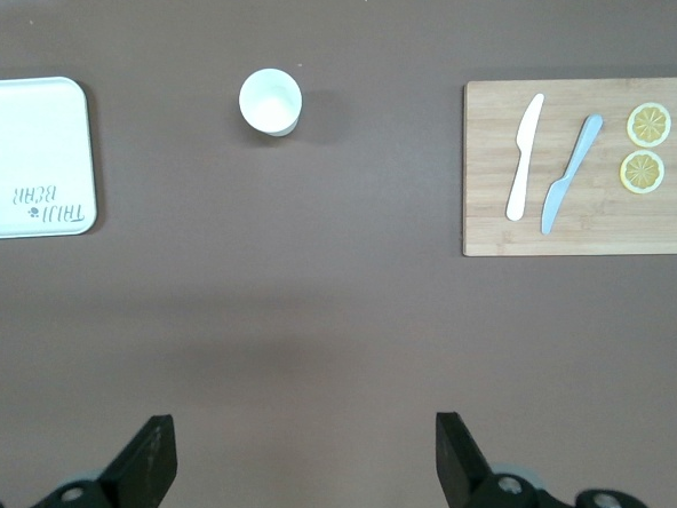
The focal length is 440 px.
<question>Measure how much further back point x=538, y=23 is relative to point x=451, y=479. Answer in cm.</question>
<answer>48.0</answer>
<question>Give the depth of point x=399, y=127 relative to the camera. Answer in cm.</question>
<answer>62.2</answer>
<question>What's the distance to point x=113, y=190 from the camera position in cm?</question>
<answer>63.4</answer>
